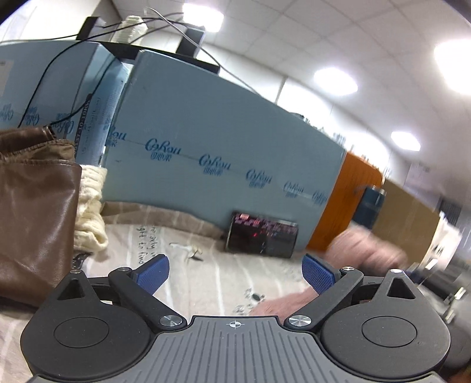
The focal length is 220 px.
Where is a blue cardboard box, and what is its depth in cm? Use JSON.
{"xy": [195, 144], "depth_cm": 32.4}
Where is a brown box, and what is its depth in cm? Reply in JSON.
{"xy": [404, 222], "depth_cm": 59.5}
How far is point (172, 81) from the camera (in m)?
0.276
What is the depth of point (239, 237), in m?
0.391
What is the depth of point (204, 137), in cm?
32.6
